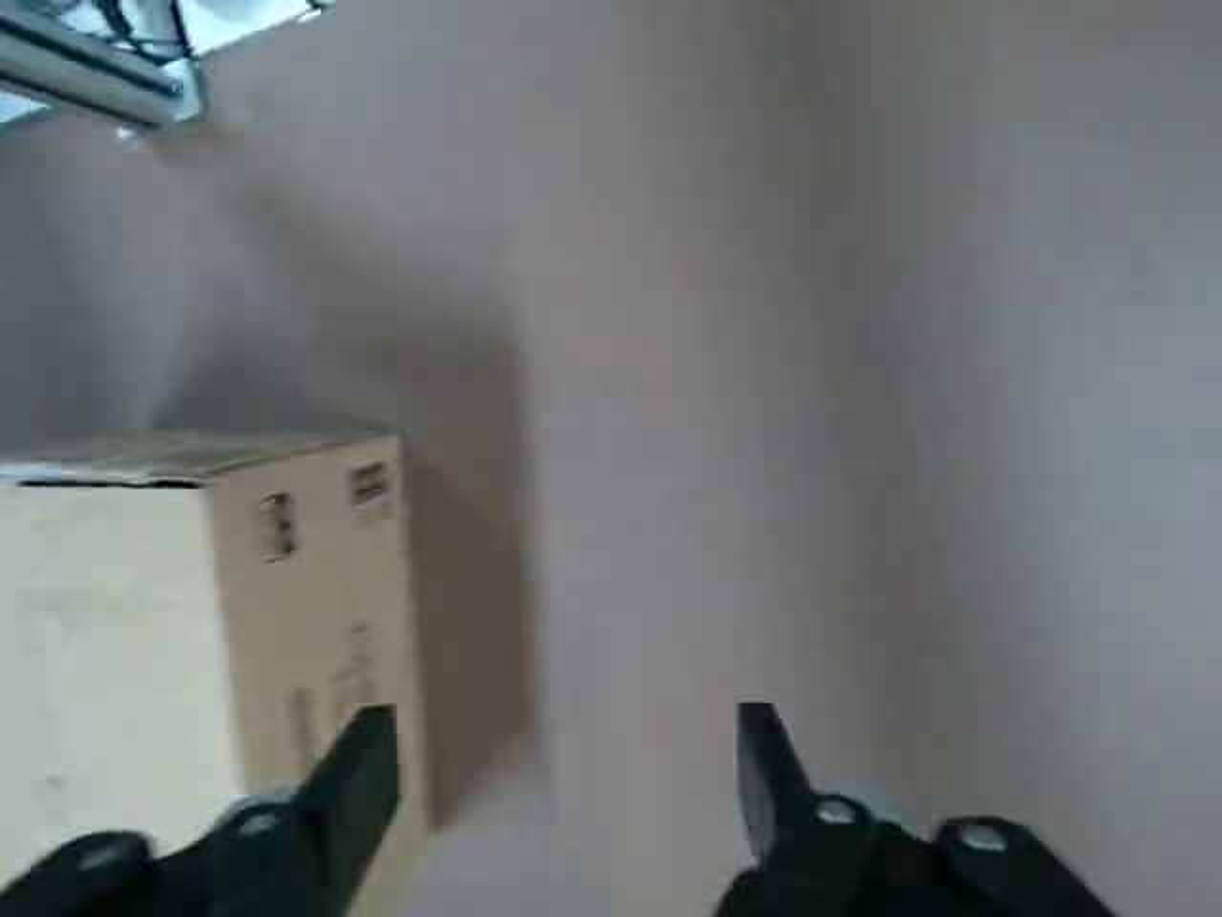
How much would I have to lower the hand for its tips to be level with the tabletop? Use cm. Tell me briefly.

The tips are 36.7cm up.

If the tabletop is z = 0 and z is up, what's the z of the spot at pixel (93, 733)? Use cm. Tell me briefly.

It's 19.0cm up.

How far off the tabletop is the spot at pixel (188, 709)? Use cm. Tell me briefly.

Its height is 19.2cm.

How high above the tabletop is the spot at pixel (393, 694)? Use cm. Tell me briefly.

It's 4.0cm up.

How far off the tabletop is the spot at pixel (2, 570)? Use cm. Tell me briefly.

It's 19.2cm up.

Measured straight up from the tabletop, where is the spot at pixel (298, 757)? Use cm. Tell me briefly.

Its height is 15.0cm.

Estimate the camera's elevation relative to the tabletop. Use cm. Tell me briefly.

It's 50.7cm up.

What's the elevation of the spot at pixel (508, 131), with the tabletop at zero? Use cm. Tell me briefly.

Its height is 0.0cm.

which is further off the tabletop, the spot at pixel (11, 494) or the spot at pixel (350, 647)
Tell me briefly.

It's the spot at pixel (11, 494).

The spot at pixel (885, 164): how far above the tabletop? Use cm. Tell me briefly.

Its height is 0.0cm.

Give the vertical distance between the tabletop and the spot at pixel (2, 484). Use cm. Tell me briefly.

Its height is 19.4cm.

